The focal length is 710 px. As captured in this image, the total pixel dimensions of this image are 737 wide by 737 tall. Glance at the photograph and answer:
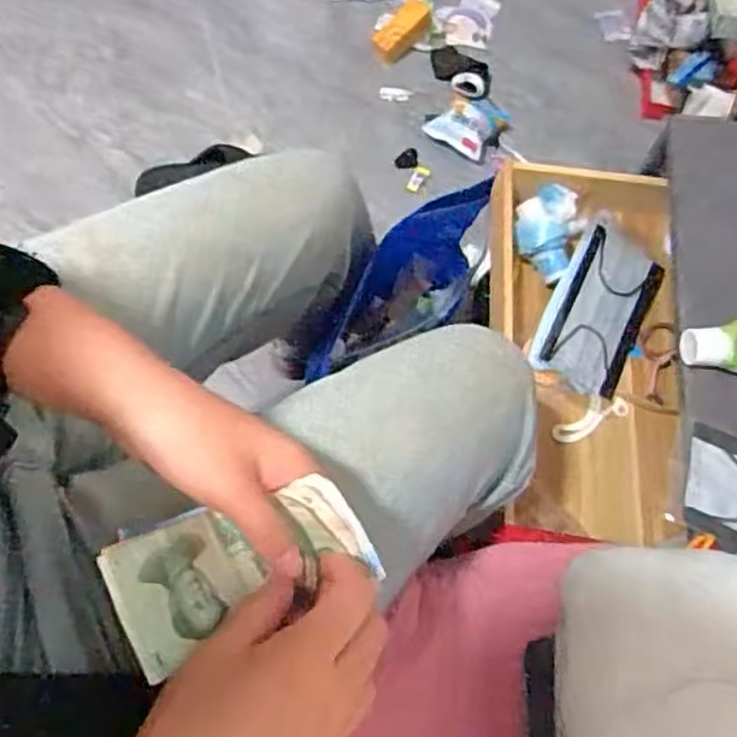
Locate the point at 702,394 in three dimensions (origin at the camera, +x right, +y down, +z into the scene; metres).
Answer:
(0.285, 0.022, 0.604)

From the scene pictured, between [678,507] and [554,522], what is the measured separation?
0.379 ft

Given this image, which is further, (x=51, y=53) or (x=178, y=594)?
(x=51, y=53)

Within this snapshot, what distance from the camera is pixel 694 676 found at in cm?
35.6

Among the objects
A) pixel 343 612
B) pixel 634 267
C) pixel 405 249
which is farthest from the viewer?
pixel 405 249

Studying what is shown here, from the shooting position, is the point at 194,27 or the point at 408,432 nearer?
the point at 408,432

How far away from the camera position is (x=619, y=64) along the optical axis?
126.2 cm

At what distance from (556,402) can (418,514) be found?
32.2 centimetres

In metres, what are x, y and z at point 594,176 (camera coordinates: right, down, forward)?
(0.243, -0.207, 0.764)

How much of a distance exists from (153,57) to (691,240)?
0.97m

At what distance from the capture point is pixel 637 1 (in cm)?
130.4

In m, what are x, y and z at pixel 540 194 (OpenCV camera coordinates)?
(0.185, -0.188, 0.765)

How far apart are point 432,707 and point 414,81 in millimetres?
1064

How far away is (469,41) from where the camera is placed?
127.8 cm

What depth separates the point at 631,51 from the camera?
1.22 metres

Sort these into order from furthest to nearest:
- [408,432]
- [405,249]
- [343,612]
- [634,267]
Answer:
[405,249] > [634,267] > [408,432] > [343,612]

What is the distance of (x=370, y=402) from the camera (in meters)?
0.47

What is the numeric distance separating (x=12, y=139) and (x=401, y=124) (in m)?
0.64

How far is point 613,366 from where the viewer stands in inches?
29.02

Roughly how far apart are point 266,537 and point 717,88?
1.13 metres

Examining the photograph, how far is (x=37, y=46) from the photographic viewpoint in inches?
49.12

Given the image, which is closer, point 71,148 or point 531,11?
point 71,148

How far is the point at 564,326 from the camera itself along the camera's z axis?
0.73 meters
